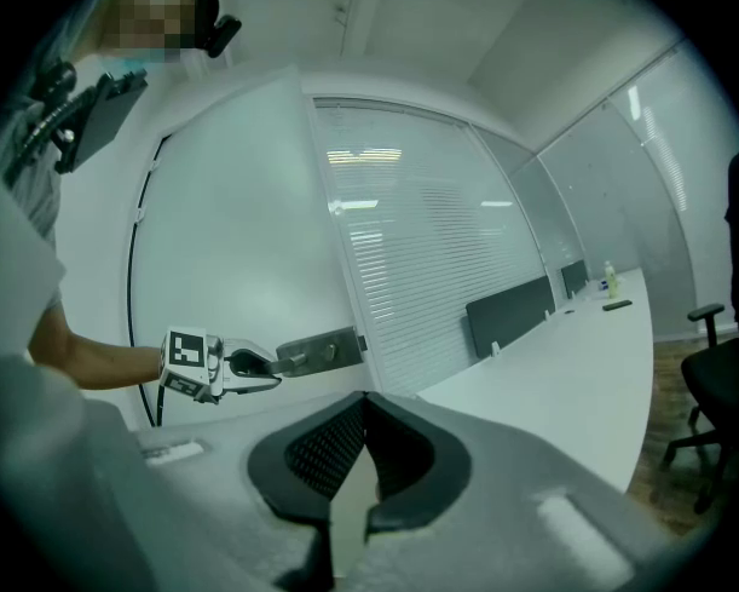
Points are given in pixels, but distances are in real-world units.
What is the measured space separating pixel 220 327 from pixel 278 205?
0.467 m

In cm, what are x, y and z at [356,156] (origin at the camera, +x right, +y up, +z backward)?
(-5.9, 62.7, -70.6)

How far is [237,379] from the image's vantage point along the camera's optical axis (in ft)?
0.746

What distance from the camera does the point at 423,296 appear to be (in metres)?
0.659

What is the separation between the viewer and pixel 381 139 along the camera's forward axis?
764 mm

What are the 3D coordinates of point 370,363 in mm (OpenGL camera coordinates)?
(4, -218, -564)

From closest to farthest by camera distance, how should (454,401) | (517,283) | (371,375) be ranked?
(454,401) < (371,375) < (517,283)

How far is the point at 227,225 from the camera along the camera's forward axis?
533 mm

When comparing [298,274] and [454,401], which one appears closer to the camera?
[454,401]

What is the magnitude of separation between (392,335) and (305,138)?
36.92 inches

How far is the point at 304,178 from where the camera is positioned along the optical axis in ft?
2.057

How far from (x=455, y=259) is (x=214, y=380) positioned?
2.732 ft

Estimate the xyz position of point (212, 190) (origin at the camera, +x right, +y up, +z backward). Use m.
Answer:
(-0.625, 0.422, -0.533)

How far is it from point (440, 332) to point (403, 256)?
12.55 inches

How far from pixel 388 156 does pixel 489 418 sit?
1052 mm

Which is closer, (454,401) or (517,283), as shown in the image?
(454,401)

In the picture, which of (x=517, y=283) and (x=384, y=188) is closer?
(x=384, y=188)

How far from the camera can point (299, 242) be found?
584 millimetres

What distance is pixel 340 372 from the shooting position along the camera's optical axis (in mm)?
545

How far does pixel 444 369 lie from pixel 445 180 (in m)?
0.889

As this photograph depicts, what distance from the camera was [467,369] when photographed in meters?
0.613

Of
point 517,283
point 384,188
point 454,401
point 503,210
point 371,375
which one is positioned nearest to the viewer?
point 454,401

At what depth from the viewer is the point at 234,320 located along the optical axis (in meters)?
0.495
